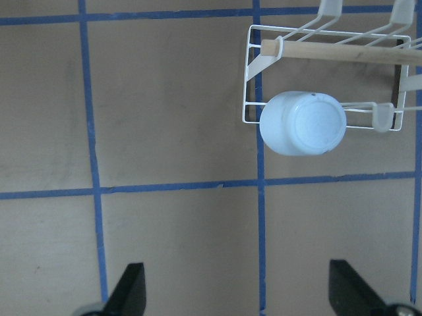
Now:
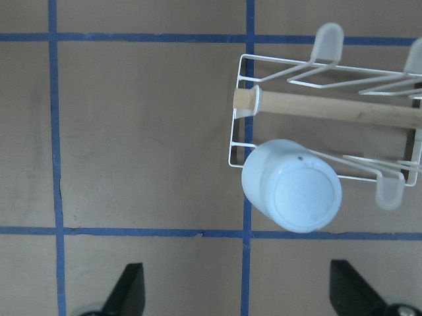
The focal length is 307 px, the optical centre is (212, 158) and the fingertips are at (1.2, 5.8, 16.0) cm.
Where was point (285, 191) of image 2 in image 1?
[303, 121]
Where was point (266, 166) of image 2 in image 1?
[285, 105]
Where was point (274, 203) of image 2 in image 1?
[295, 131]
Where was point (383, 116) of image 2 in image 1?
[376, 55]
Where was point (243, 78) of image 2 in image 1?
[252, 46]
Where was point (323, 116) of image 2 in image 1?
[330, 59]
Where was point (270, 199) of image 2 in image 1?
[292, 129]
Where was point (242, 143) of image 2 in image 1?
[254, 102]
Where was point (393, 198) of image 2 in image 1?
[386, 123]
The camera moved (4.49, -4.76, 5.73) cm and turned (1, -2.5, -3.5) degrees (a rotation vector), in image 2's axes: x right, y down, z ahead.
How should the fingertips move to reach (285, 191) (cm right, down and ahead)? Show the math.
Match in image 1: (303, 121)
Lens distortion: small
Without the rotation = (303, 121) rotated by (-1, 2.5, 3.5) degrees = (320, 132)
Parallax in y = 132 - 191 = -59 px
Pixels from centre = 132 - 158 = -26 px
Depth = (focal length * move down - pixels from centre * move ahead) / parallax = (307 * (-4.76) - (-26) * 5.73) / (-59) = (-1461.32 - (-148.98)) / (-59) = -1312.34 / (-59) = 22.2 cm
Right of the camera = (x - centre x) * depth / focal length = (285 - 212) * 22.2 / 307 = 5.3 cm
Down from the camera = (y - centre y) * depth / focal length = (191 - 158) * 22.2 / 307 = 2.4 cm
Offset = (right, down, depth) - fingertips = (5.3, 2.4, 22.2) - (1.2, 5.8, 16.0) = (4.1, -3.4, 6.2) cm
Would the fingertips close on that exact spot? no
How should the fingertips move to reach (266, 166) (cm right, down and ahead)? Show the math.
Match in image 1: (285, 105)
Lens distortion: small
Without the rotation = (285, 105) rotated by (-1, 2.5, 3.5) degrees = (302, 115)
Parallax in y = 115 - 166 = -51 px
Pixels from centre = 115 - 158 = -43 px
Depth = (focal length * move down - pixels from centre * move ahead) / parallax = (307 * (-4.76) - (-43) * 5.73) / (-51) = (-1461.32 - (-246.39)) / (-51) = -1214.93 / (-51) = 23.8 cm
Right of the camera = (x - centre x) * depth / focal length = (266 - 212) * 23.8 / 307 = 4.2 cm
Down from the camera = (y - centre y) * depth / focal length = (166 - 158) * 23.8 / 307 = 0.6 cm
Offset = (right, down, depth) - fingertips = (4.2, 0.6, 23.8) - (1.2, 5.8, 16.0) = (3.0, -5.2, 7.8) cm
Would the fingertips close on that exact spot? no
